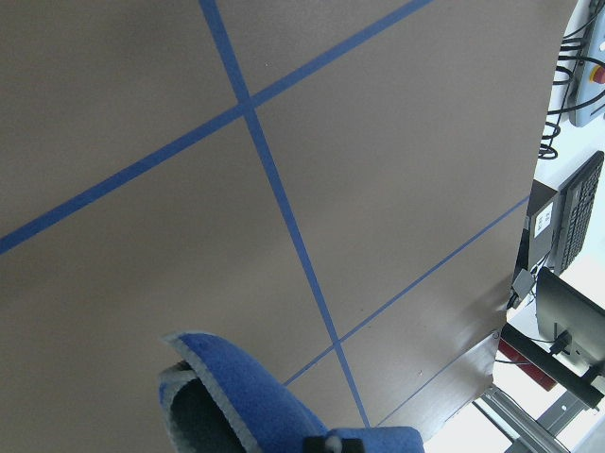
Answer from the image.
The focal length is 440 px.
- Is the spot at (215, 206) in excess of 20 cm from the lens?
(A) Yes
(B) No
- (A)
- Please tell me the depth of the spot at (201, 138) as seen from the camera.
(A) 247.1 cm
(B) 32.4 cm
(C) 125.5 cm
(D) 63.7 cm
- (B)
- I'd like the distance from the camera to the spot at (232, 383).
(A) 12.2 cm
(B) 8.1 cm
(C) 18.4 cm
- (C)
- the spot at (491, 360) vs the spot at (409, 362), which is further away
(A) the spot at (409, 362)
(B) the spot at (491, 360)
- (B)
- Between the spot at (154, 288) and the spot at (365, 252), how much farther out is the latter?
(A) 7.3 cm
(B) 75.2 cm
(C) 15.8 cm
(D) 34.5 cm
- (C)
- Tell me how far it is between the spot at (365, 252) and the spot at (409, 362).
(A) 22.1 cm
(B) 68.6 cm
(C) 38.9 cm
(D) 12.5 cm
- (C)
